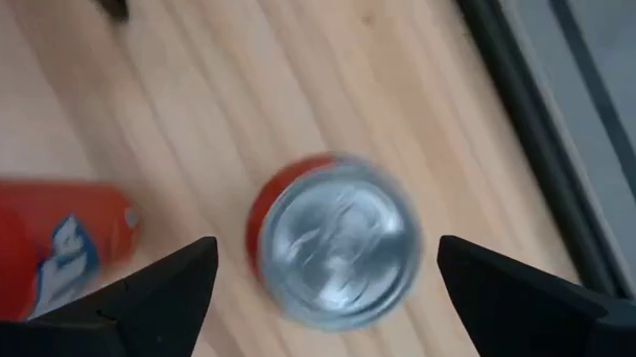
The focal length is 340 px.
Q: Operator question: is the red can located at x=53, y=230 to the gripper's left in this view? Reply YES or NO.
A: YES.
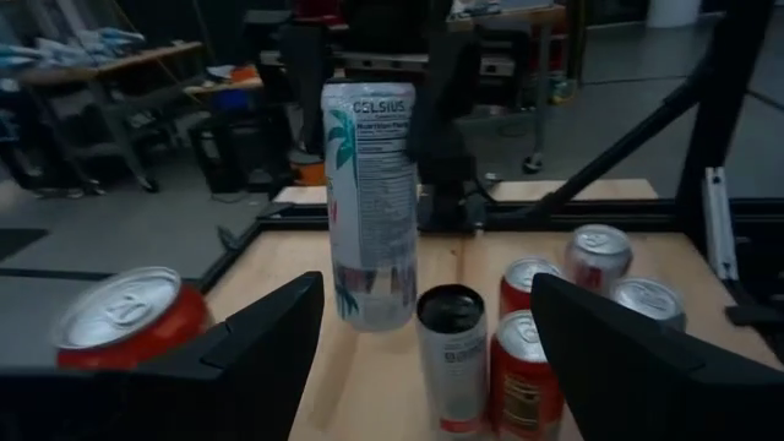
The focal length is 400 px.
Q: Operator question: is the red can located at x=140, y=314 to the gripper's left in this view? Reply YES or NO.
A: YES.
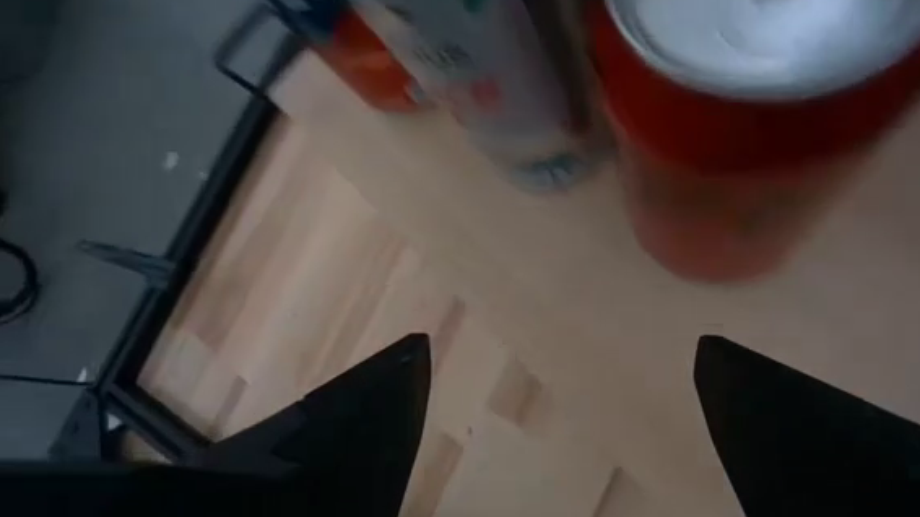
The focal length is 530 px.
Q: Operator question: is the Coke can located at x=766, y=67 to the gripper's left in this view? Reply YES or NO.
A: NO.
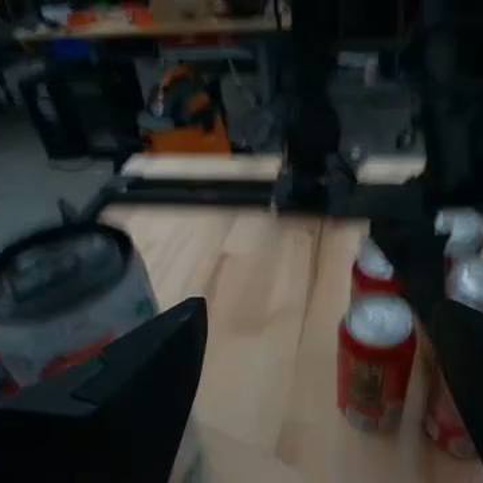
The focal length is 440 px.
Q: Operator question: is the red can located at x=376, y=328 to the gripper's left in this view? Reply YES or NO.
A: NO.
